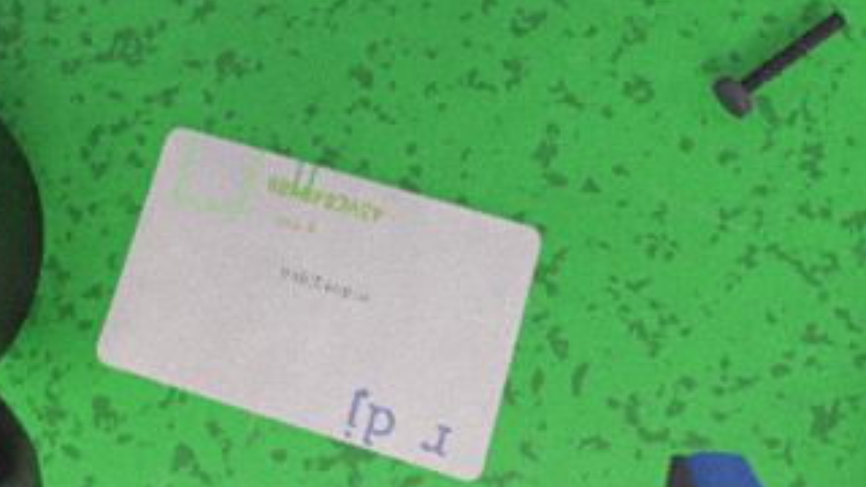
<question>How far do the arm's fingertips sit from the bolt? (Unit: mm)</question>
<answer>140mm</answer>
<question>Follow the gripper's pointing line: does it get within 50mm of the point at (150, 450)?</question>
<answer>nope</answer>
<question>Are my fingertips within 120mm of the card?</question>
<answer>yep</answer>
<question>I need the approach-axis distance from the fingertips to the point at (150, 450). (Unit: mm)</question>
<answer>62mm</answer>
